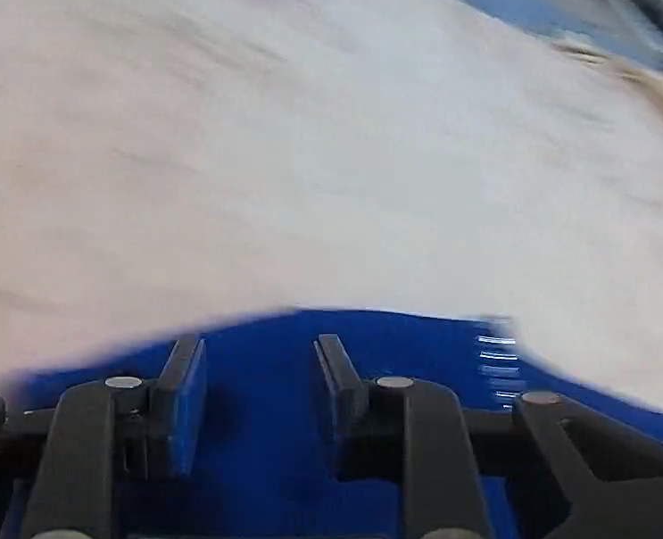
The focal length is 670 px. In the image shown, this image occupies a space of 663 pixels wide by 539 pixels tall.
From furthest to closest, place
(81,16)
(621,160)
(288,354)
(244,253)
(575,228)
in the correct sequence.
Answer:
(621,160) → (575,228) → (81,16) → (244,253) → (288,354)

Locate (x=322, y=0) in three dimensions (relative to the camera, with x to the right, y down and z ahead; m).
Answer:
(-0.003, -0.167, 0.388)

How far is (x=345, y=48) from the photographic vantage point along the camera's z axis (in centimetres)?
35.8

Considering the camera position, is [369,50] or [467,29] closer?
[369,50]

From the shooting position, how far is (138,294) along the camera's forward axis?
190 millimetres

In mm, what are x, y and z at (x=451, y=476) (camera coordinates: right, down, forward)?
(15, 25, 76)

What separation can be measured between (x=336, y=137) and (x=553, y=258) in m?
0.126

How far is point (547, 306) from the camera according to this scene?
0.961 ft

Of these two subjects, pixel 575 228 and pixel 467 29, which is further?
pixel 467 29

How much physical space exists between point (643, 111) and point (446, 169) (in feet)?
1.238

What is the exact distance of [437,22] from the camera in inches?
18.03

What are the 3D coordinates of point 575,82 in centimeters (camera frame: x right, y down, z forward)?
(21.6, -15.6, 53.2)

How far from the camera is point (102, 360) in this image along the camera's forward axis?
0.560 feet

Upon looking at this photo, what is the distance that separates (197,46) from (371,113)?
92 millimetres

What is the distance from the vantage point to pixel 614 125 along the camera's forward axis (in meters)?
0.507

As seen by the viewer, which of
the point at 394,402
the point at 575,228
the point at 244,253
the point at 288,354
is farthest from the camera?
the point at 575,228

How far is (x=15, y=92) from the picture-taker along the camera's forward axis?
0.214 m

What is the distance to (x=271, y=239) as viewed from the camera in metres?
0.233

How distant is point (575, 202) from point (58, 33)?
0.977 ft

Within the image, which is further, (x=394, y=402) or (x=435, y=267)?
(x=435, y=267)

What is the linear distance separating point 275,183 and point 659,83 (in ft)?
1.801

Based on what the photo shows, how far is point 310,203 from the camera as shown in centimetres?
25.6

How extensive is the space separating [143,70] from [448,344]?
0.164 m
